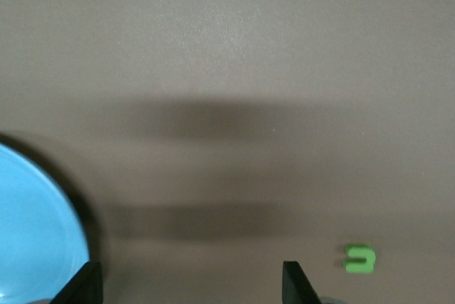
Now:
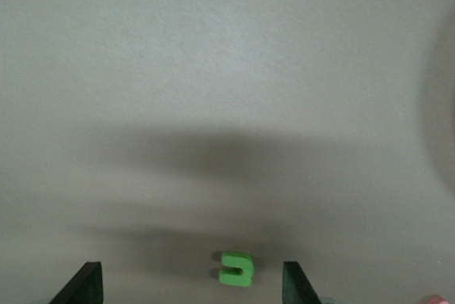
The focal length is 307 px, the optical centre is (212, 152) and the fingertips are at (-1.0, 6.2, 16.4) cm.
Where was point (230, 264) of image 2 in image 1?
[355, 255]
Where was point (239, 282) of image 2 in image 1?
[363, 269]
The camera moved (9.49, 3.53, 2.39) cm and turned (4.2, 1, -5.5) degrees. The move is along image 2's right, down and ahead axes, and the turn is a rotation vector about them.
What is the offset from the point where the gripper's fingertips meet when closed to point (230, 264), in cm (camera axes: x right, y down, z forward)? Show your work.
In image 1: (355, 255)
Lens distortion: small
With the camera's turn undone = (355, 255) rotated by (-4.2, -1, 5.5) degrees = (341, 293)
Disparity in x = 341 − 230 = 111 px
Pixels from centre = 341 − 212 = 129 px
Depth = (focal length × move right − pixels from centre × move ahead) / disparity = (307 × 9.49 − 129 × 2.39) / 111 = (2913.43 − 308.31) / 111 = 2605.12 / 111 = 23.5 cm
Right of the camera = (x − centre x) × depth / focal length = (230 − 212) × 23.5 / 307 = 1.4 cm
Down from the camera = (y − centre y) × depth / focal length = (264 − 152) × 23.5 / 307 = 8.6 cm
Offset = (right, down, depth) − fingertips = (1.4, 8.6, 23.5) − (-1.0, 6.2, 16.4) = (2.4, 2.4, 7.1) cm
Is that point where the fingertips would close? no
